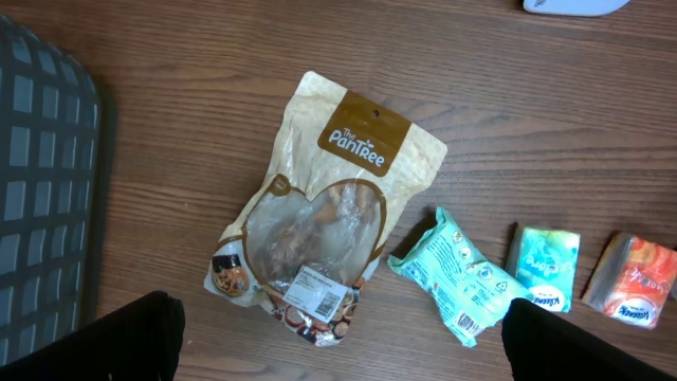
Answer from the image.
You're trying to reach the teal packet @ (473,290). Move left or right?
right
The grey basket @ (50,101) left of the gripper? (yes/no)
Yes.
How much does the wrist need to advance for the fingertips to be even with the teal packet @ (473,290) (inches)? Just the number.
6.7
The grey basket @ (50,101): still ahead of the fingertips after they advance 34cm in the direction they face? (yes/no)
No.
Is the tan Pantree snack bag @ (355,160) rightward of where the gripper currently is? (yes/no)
Yes.
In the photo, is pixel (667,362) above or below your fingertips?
Below.
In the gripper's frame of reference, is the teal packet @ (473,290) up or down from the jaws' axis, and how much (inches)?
5.8 down
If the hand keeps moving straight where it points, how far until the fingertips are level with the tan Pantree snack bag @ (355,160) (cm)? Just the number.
21.5
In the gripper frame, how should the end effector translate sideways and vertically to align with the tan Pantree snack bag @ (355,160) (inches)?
0.6 to the right, 1.5 down
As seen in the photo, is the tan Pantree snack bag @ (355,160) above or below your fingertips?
Above.
